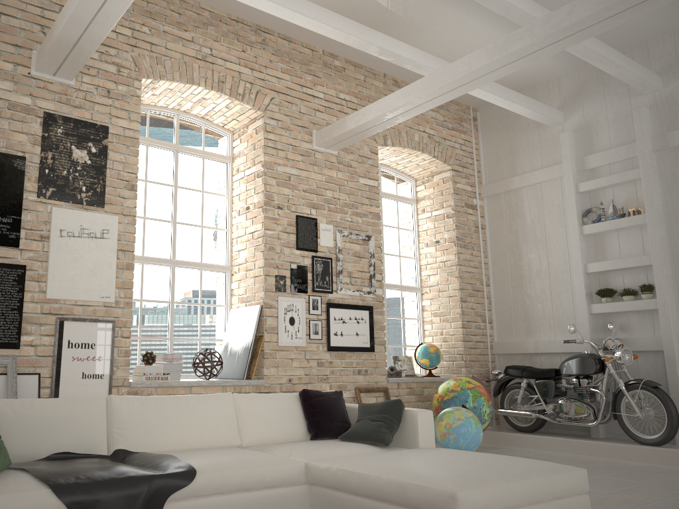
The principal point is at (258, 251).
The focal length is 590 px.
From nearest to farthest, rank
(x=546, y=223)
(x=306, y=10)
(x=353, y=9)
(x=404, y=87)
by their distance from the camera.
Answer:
(x=306, y=10)
(x=404, y=87)
(x=353, y=9)
(x=546, y=223)

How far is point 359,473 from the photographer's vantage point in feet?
10.5

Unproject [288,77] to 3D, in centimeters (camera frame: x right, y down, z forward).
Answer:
(35, -201, 682)

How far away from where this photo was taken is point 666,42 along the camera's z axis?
6803 millimetres

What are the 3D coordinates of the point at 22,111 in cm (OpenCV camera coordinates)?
(-201, -119, 504)

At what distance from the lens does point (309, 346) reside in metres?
6.36

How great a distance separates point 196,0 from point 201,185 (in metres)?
1.96

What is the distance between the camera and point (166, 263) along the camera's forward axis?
20.6 ft

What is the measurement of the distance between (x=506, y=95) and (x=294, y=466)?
5471 mm

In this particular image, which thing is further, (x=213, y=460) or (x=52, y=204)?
(x=52, y=204)

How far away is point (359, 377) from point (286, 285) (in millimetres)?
1413

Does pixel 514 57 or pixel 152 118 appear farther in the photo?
pixel 152 118

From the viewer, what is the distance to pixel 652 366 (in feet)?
21.5

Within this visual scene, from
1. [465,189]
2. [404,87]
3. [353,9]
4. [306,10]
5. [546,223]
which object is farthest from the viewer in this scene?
[465,189]

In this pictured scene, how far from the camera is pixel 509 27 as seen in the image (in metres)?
6.74

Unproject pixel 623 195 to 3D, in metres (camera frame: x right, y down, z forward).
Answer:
(4.33, -0.66, 7.01)

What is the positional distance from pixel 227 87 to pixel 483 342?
4861mm

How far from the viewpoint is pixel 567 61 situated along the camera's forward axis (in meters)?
7.50

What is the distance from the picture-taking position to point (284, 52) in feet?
22.5

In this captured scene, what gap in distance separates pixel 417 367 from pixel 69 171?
546 cm

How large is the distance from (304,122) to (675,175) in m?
4.16

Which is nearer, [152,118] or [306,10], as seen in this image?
[306,10]

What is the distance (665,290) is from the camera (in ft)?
21.0
